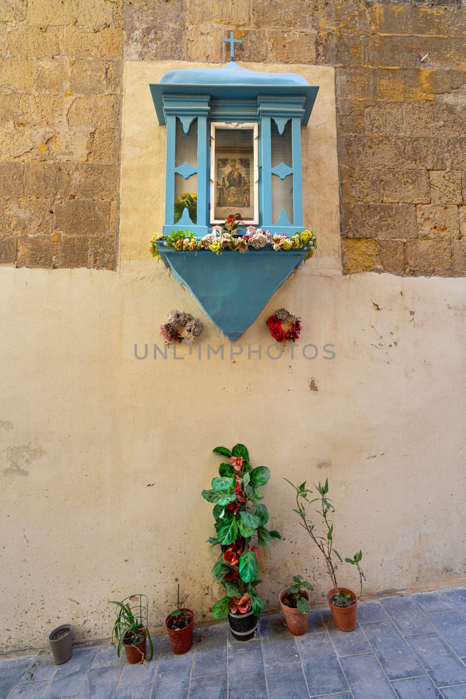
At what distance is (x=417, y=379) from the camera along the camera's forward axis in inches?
96.4

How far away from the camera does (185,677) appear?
6.03ft

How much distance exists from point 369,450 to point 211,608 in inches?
53.0

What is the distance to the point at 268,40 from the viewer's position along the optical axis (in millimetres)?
2523

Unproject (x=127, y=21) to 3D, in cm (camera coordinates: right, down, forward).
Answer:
(-70, -218, 247)

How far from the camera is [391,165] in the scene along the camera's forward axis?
2531mm

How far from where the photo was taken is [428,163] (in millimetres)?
2549

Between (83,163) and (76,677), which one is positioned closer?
(76,677)

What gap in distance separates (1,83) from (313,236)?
226 centimetres

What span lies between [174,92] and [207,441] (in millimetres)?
2056

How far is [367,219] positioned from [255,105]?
1.00 metres

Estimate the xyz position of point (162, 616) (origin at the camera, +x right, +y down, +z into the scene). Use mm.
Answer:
(-415, 1577, 2189)

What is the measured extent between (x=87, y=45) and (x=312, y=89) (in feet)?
5.08

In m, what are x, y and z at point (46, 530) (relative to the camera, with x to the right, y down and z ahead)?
(-1.11, 1.07, 2.20)

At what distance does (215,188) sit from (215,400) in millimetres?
1267

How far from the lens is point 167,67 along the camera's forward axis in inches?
96.7

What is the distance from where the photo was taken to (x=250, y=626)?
2.02m

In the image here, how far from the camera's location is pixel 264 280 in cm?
212

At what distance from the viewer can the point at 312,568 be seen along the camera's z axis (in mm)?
2273

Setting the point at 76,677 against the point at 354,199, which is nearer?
the point at 76,677
